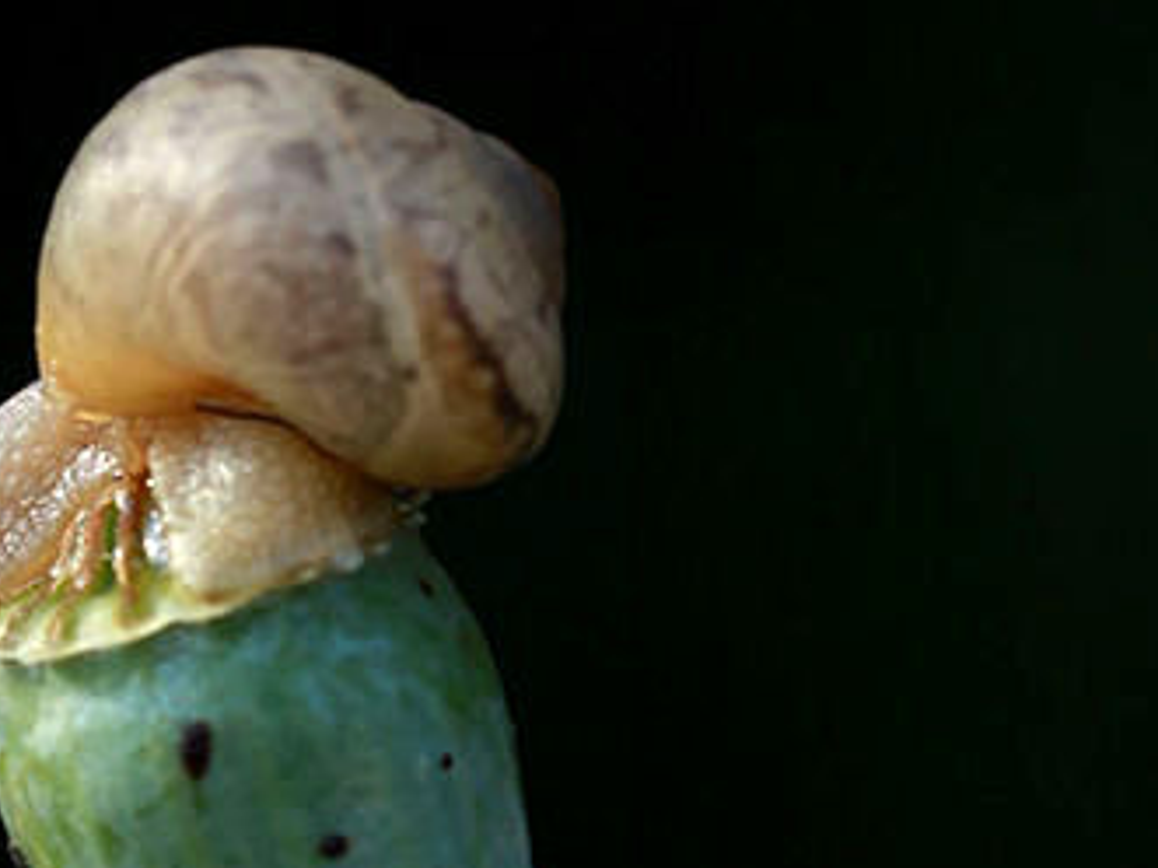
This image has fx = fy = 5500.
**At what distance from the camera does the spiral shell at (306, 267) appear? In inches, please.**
5.3 inches

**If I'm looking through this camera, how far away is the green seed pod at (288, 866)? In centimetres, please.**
13.6 centimetres

